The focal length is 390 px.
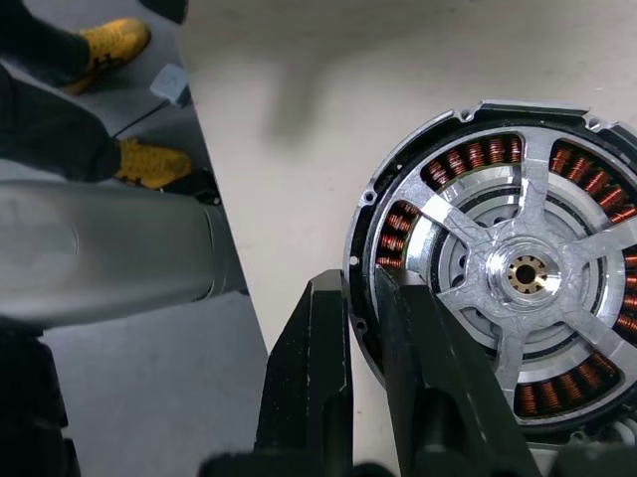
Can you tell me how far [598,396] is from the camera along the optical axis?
0.09 meters

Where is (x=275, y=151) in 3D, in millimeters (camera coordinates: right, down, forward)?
(-14, -34, 148)

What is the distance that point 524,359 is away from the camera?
9.7cm

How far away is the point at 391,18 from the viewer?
144mm

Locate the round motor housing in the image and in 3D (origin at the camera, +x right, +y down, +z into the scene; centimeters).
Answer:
[509,278], at (4.8, 0.9, 9.6)

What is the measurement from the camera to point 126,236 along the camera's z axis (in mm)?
248

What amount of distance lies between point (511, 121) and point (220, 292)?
0.27 metres

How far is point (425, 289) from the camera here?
8.1 cm

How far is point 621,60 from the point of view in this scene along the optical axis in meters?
0.14

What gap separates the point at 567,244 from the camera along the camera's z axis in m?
0.09

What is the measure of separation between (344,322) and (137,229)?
22.0 centimetres

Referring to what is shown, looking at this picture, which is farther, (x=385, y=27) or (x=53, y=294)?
(x=53, y=294)

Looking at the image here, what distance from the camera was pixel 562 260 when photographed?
0.307ft

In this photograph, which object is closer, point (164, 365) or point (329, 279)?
point (329, 279)

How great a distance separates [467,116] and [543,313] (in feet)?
0.17

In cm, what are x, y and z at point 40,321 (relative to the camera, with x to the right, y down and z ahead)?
(-16.0, 4.7, 22.8)

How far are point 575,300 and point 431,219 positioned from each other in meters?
0.04

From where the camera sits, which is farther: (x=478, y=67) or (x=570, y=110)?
(x=478, y=67)
